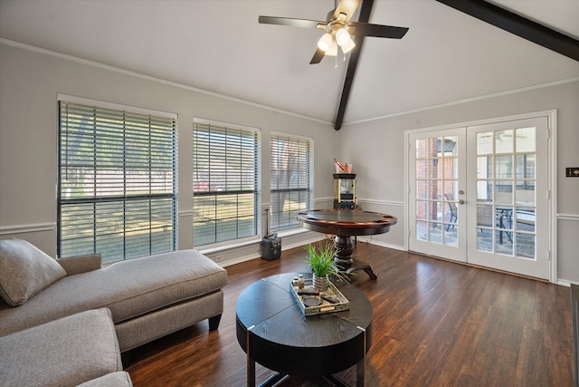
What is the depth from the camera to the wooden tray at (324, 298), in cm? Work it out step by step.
Edge pixels: (293, 298), (346, 298)
Real size across the line of sight ~ 32.5 cm
Size in the image = 346 - 293 = 53 px
Focal length ~ 240 px
Depth = focal length * real size / size in the image = 240 * 32.5 / 53 = 147.2 cm
